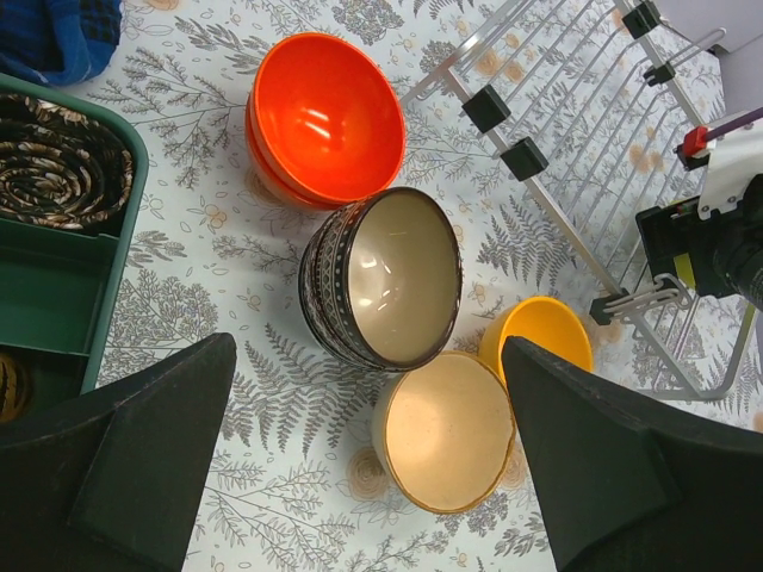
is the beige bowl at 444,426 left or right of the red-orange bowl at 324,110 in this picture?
right
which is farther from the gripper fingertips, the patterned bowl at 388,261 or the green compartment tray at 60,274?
the green compartment tray
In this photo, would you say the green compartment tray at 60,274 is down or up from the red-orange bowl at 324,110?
down
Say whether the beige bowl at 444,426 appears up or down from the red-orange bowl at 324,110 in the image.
down
